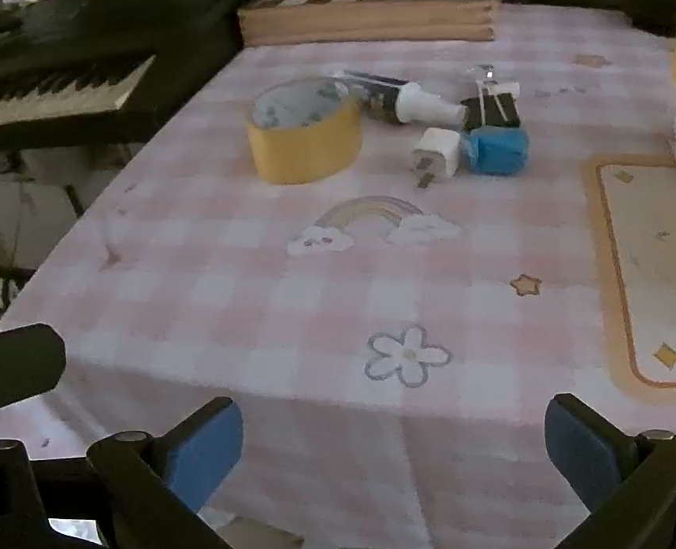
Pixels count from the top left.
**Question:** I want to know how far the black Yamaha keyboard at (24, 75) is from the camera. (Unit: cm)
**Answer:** 69.5 centimetres.

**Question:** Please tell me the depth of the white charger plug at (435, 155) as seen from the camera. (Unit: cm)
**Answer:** 36.6 centimetres.

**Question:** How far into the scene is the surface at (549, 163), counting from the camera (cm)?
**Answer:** 38.0 centimetres.

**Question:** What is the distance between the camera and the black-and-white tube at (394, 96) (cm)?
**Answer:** 42.8 centimetres.

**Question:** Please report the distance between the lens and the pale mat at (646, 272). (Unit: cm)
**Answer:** 29.1 centimetres.

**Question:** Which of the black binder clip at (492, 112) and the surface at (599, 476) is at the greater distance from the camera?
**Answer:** The black binder clip at (492, 112).

